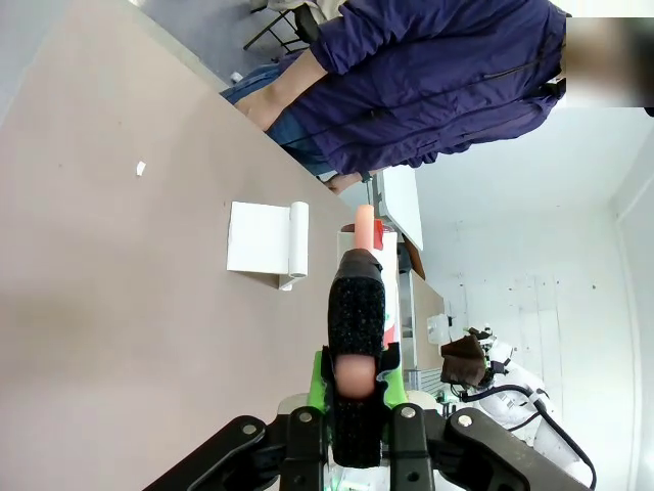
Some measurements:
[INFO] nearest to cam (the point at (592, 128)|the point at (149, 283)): the point at (149, 283)
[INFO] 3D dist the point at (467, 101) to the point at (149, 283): 0.669 metres
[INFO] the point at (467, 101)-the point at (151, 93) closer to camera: the point at (151, 93)
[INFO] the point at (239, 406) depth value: 0.464 metres
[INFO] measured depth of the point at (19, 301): 0.232 metres
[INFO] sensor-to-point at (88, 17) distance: 0.301 metres
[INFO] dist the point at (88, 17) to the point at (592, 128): 3.011 metres
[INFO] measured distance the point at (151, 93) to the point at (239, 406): 0.425 metres
